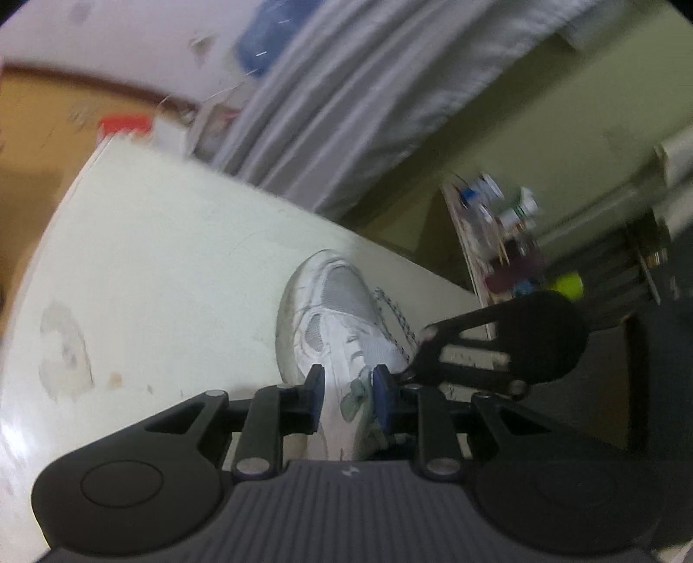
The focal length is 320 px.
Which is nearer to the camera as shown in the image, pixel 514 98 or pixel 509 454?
pixel 509 454

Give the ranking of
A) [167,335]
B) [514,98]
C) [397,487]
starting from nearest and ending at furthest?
[397,487]
[167,335]
[514,98]

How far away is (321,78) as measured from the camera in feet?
2.114

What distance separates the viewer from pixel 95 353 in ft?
0.503

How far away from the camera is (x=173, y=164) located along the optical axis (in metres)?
0.250

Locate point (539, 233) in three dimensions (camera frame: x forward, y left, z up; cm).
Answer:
(115.2, -78.0, 24.5)

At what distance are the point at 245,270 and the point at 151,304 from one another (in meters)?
0.090

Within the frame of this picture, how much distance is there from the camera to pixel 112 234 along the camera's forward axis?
0.189m

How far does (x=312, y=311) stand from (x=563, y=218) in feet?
4.095

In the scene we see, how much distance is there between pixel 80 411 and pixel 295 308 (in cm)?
17.4

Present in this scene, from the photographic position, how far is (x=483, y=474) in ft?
0.182

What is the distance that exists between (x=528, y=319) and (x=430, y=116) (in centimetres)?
55.9

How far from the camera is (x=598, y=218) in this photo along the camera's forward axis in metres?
1.012

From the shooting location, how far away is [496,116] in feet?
2.373

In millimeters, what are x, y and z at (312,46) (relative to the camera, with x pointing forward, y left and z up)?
(607, 86, 589)

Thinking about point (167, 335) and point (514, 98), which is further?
point (514, 98)

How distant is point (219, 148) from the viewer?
93.2 cm
